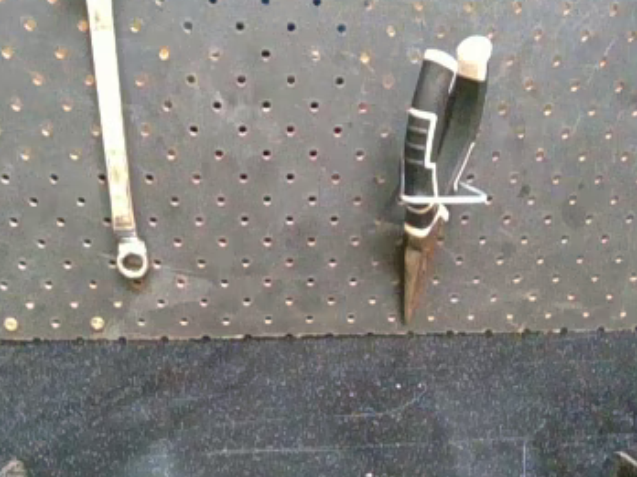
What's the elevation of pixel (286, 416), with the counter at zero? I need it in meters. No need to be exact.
0.00
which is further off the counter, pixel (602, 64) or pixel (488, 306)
pixel (602, 64)
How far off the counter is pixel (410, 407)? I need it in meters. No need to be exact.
0.00
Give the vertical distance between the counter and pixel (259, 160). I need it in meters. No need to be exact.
0.11
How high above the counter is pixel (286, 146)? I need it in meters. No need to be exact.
0.12
